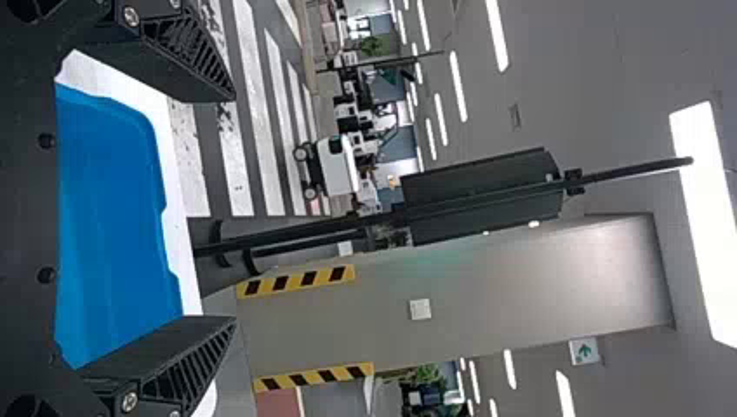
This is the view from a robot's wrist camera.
1. Let me know the depth of the spot @ x=112, y=226. No need to be exact.
0.5 meters.
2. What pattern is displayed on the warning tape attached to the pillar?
Diagonal hazard stripes
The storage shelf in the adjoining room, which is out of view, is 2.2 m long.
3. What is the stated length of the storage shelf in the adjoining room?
2.2 m
4. Kindly provide the distance between the spot at x=341, y=284 and the spot @ x=112, y=226. No need to be exact.
2.0 meters.
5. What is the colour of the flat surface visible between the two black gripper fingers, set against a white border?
Bright blue
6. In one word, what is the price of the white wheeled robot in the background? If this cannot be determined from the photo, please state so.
Unknown
